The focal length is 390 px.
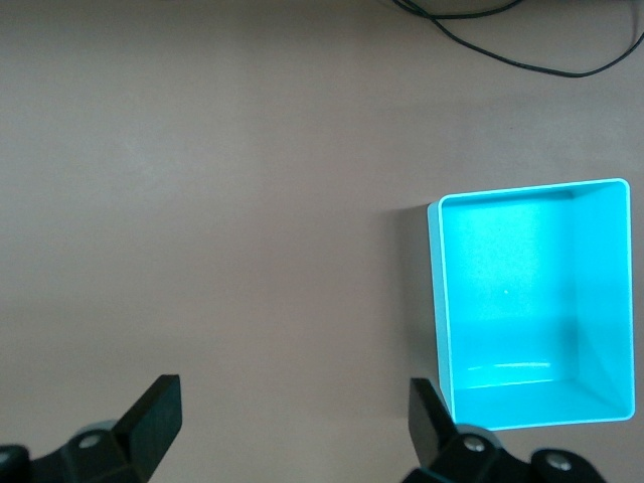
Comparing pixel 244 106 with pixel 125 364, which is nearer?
pixel 244 106

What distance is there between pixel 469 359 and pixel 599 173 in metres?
0.344

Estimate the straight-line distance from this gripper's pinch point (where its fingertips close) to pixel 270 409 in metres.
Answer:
0.510

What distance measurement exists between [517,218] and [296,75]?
39.5cm

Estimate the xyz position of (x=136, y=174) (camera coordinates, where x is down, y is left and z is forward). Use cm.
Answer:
(-10.5, 28.7, 59.1)

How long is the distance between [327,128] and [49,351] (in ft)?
1.858

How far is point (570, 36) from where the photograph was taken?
0.560 m

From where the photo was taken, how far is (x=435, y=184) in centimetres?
58.5

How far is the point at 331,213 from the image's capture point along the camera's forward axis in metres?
0.591

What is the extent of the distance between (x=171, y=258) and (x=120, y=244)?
8.3 centimetres

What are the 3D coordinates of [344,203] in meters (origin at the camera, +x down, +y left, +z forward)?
(-0.059, -0.031, 0.590)

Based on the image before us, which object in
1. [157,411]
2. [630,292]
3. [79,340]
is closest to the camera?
[157,411]

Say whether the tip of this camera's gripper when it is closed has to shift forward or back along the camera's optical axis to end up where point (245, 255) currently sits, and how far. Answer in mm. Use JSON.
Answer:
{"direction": "forward", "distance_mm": 436}

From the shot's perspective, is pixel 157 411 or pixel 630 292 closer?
pixel 157 411

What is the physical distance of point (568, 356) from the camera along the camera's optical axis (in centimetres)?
61.0

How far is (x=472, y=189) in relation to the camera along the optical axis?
1.920ft

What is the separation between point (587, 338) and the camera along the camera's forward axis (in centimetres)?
58.5

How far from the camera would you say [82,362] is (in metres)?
0.622

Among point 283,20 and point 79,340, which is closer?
point 283,20

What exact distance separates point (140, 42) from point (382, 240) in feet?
1.529

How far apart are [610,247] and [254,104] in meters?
0.537

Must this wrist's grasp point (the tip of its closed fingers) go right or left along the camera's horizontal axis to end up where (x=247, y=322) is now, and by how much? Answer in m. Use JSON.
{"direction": "left", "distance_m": 0.110}

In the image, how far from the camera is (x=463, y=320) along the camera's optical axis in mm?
607

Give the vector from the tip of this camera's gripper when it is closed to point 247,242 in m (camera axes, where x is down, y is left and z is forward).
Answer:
(-0.061, 0.108, 0.434)

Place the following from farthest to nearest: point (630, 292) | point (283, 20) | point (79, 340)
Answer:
point (79, 340) > point (283, 20) > point (630, 292)

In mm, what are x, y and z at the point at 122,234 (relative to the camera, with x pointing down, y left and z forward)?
(-13, 313, 600)

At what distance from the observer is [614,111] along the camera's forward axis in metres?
0.569
